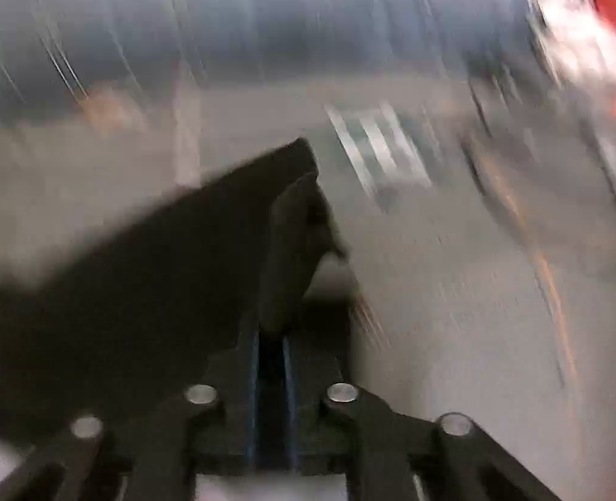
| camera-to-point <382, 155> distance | 10 inches. |
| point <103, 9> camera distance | 12 inches. |
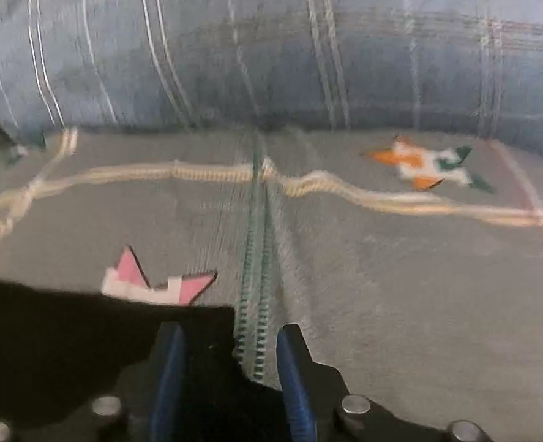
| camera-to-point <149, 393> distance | 3 inches. |
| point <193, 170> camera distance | 11 inches. |
